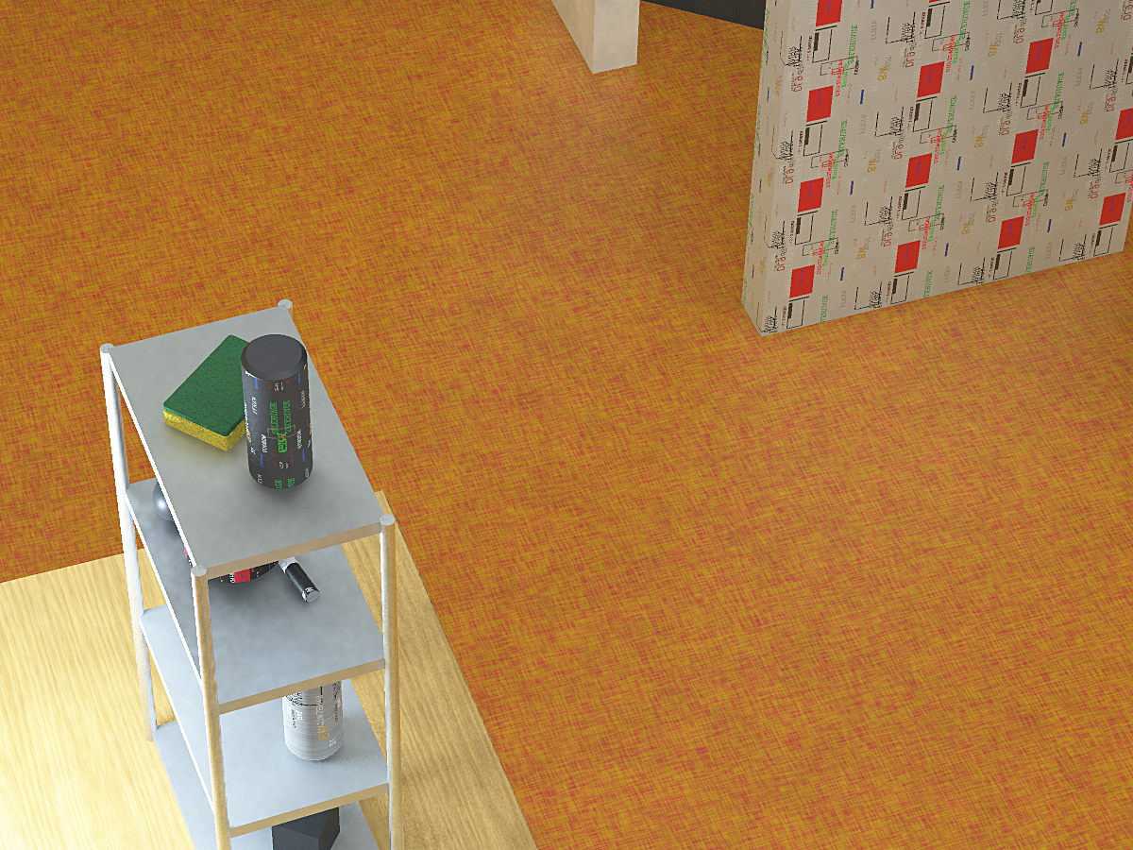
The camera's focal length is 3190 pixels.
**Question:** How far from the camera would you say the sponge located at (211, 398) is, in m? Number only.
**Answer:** 2.67

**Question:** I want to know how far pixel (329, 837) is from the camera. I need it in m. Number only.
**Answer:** 3.00

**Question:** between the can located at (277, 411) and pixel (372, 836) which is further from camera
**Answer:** pixel (372, 836)

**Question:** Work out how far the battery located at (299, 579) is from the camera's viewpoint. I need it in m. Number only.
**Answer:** 2.77

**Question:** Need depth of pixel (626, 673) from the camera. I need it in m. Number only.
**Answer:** 3.98

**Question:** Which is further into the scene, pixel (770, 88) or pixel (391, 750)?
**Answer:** pixel (770, 88)

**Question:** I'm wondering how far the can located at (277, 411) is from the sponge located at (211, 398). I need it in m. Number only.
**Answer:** 0.13

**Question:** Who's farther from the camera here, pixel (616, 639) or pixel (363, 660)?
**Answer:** pixel (616, 639)

